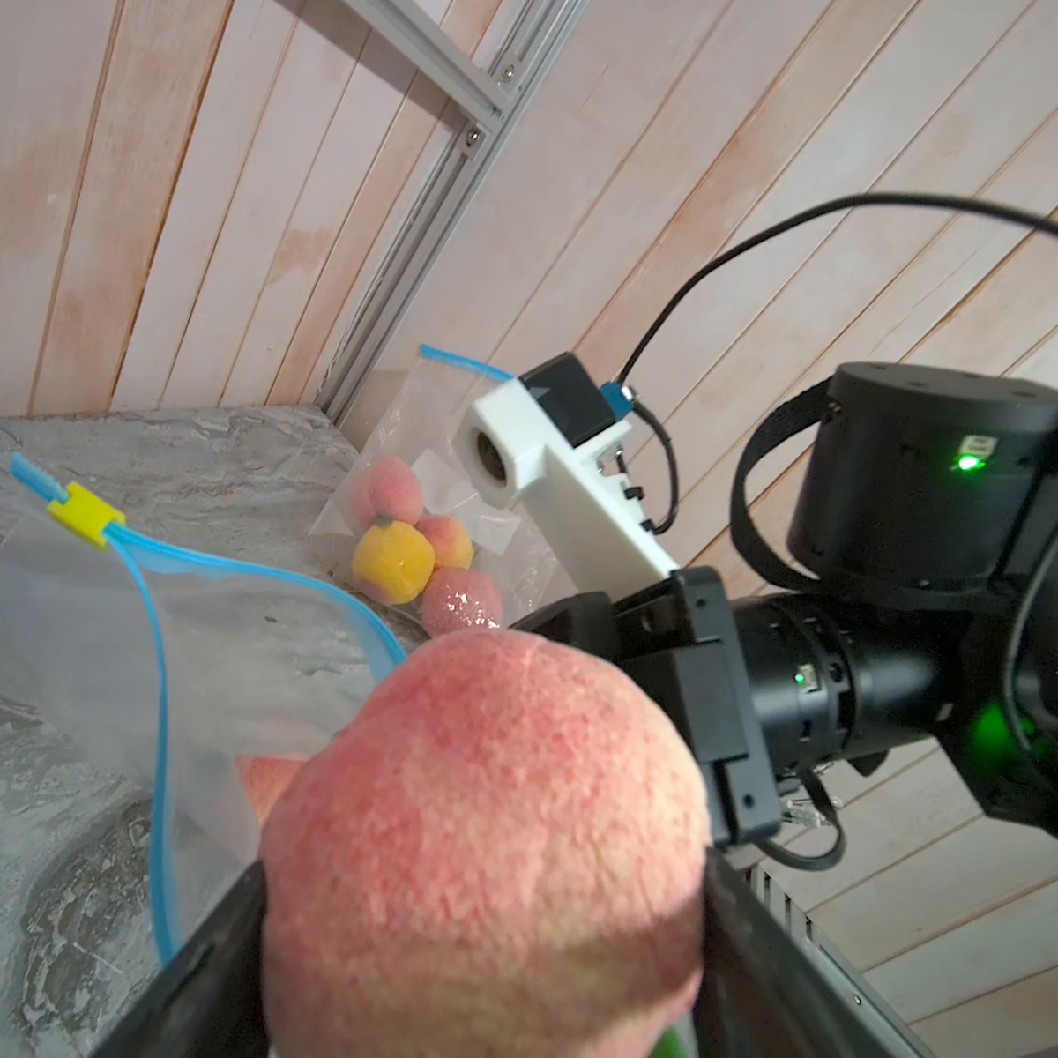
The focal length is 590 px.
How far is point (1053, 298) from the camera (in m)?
0.472
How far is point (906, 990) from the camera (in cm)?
62.9
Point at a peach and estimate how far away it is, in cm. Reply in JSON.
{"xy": [488, 839], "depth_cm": 7.7}
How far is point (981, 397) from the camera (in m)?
0.157
